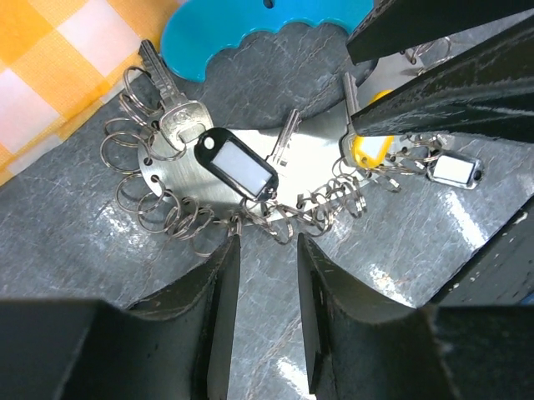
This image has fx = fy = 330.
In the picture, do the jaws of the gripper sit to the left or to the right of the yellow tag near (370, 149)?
Left.
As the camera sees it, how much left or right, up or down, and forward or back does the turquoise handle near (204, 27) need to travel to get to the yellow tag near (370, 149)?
8.8 centimetres to the right, 5.3 centimetres down, 3.4 centimetres forward.
